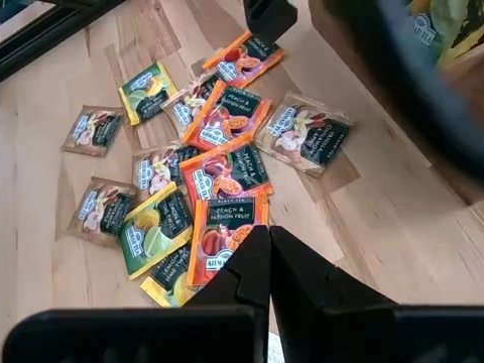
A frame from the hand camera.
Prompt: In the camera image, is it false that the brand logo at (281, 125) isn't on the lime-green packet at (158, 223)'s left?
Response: no

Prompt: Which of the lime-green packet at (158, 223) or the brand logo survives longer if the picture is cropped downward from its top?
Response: the lime-green packet

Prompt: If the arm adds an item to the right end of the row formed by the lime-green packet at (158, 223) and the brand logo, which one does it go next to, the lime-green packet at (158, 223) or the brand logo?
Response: the brand logo

